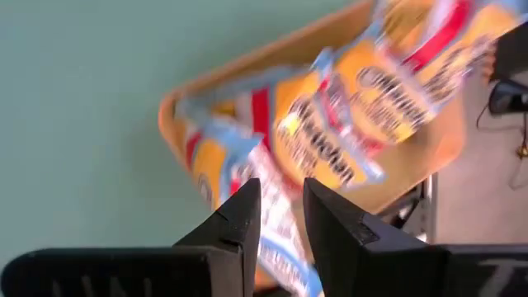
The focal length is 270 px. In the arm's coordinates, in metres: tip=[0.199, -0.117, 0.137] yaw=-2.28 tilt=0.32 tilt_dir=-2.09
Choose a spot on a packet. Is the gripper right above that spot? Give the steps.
Packet: at (224, 152)
Where the gripper would land: (240, 142)
Offset right in the image ≈ -0.012 m
Offset up in the image ≈ -0.006 m
Image right, in the arm's axes = (cos(yaw), sin(yaw)) = (cos(-2.28), sin(-2.28)) = (-0.651, -0.759)
Image up, in the arm's axes = (-sin(yaw), cos(yaw)) = (0.759, -0.651)
Move = offset right · image right + offset up · image up = -0.012 · (-0.651, -0.759) + (-0.006) · (0.759, -0.651) = (0.003, 0.013) m
Target = tip + move = (0.199, -0.117) + (0.003, 0.013) = (0.202, -0.104) m
Length of the move = √(0.003² + 0.013²) = 0.013 m
Lined up (within 0.02 m)? 0.013 < 0.02, so yes
